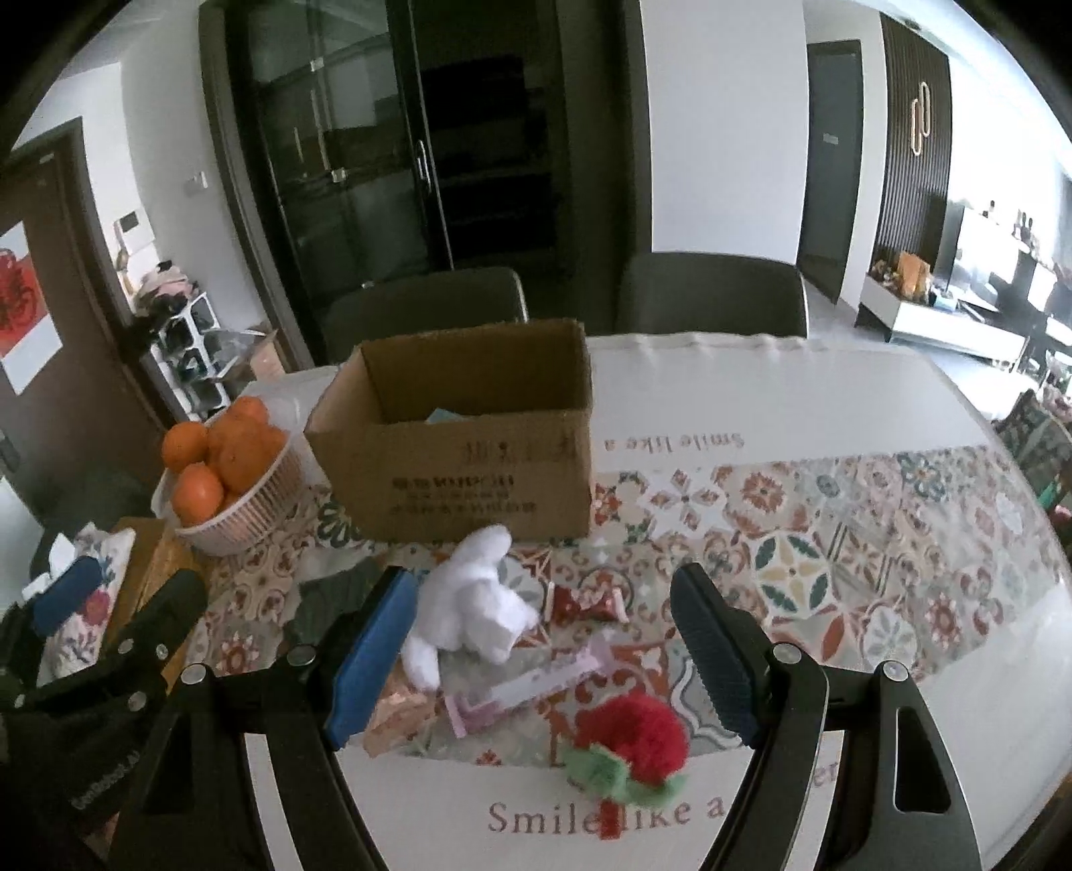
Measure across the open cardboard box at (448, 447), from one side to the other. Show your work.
True size ≈ 20.7 cm
Opposite edges: (448, 329), (449, 542)
Size in the image = √((449 − 448)² + (542 − 329)²) = 213 px
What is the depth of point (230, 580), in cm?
37.1
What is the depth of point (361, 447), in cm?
29.9
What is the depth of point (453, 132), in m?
1.090
